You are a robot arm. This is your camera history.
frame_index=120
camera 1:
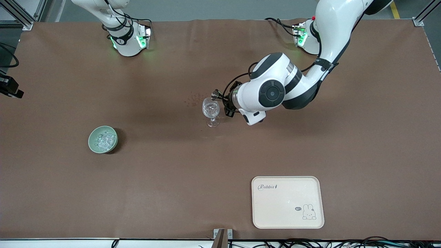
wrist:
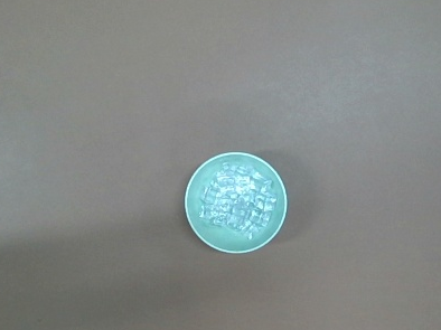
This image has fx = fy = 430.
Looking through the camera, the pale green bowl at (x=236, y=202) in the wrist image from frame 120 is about 0.595 meters away.
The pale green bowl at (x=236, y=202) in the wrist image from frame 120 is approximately 0.139 meters in width.
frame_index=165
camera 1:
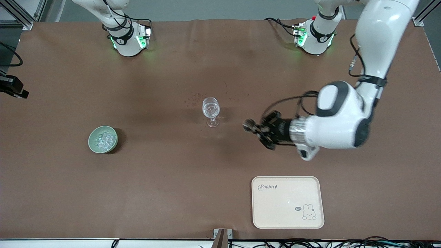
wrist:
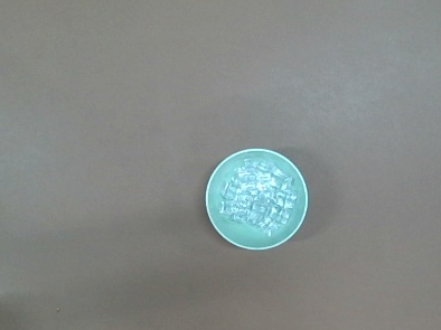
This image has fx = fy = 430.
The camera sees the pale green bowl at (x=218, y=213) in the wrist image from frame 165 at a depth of 0.594 meters.
